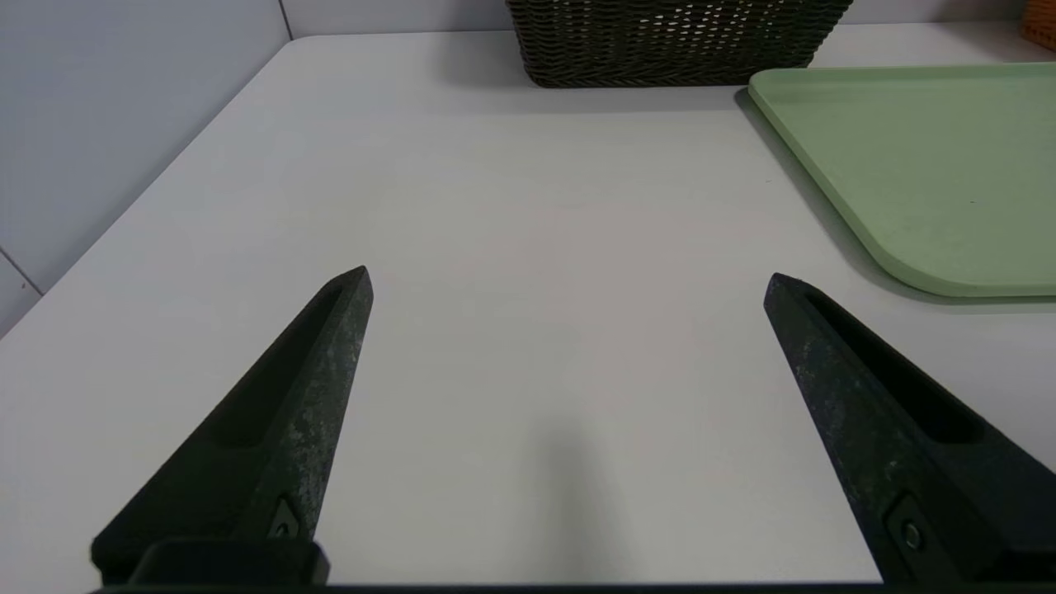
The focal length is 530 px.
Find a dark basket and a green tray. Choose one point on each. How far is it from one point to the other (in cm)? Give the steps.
Dark basket: pixel (596, 42), depth ≈ 41.3 cm
Green tray: pixel (921, 143), depth ≈ 35.7 cm
Gap in the image plane ≈ 23.4 cm
Depth gap = 41.3 - 35.7 = 5.6 cm
Total distance = sqrt(gap in the image plane^2 + depth gap^2) = sqrt(23.4^2 + 5.6^2) = 24.1 cm
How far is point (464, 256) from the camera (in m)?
0.285
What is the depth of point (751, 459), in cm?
19.2
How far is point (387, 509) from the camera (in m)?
0.183
